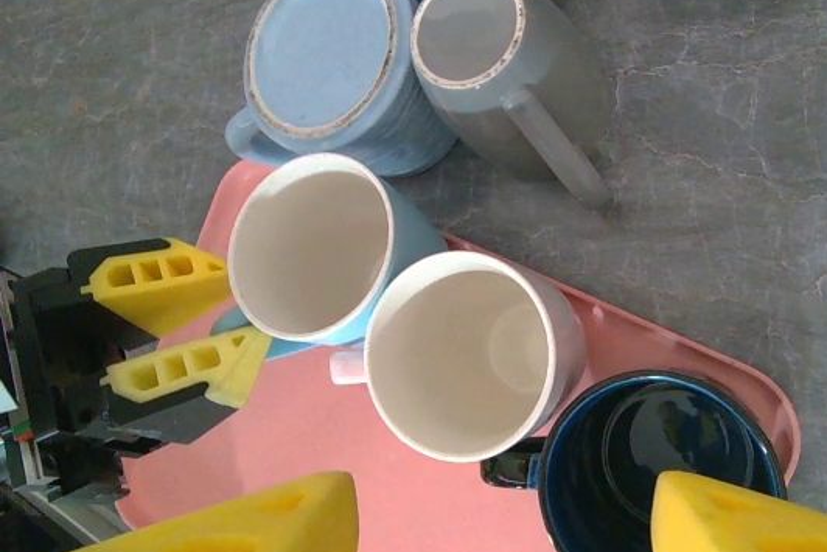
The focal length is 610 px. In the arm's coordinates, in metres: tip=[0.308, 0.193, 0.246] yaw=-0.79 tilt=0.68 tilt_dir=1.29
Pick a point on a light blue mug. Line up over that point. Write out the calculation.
Light blue mug: pixel (311, 246)
Going straight down, the gripper lands at: (671, 399)
Offset right in the picture ≈ -0.157 m
Offset up in the picture ≈ 0.073 m
Picture right, in the arm's axes = (cos(yaw), sin(yaw)) = (cos(-0.79), sin(-0.79)) = (0.704, -0.710)
Picture up, in the arm's axes = (-sin(yaw), cos(yaw)) = (0.710, 0.704)
Move = offset right × picture right + offset up × picture up = -0.157 × (0.704, -0.710) + 0.073 × (0.710, 0.704) = (-0.059, 0.163) m
New position = tip + move = (0.308, 0.193) + (-0.059, 0.163) = (0.249, 0.356) m
Distance to move = √((-0.059)² + 0.163²) = 0.173 m
Lined up before the move (within 0.02 m)? 0.173 ≥ 0.02, so no
